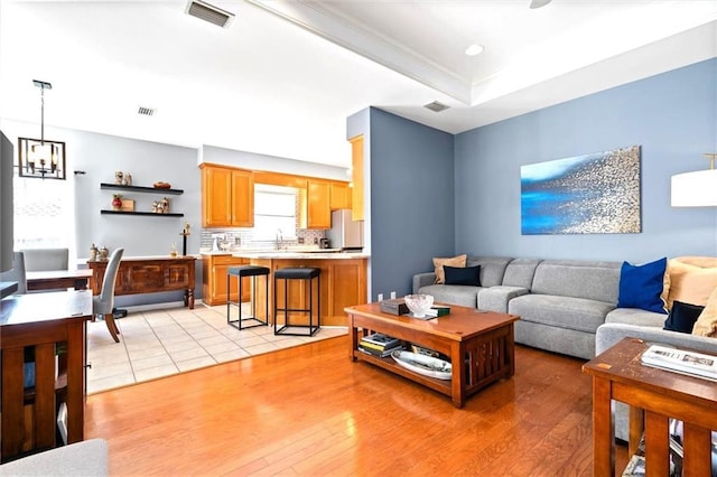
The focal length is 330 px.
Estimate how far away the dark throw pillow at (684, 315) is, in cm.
170.5
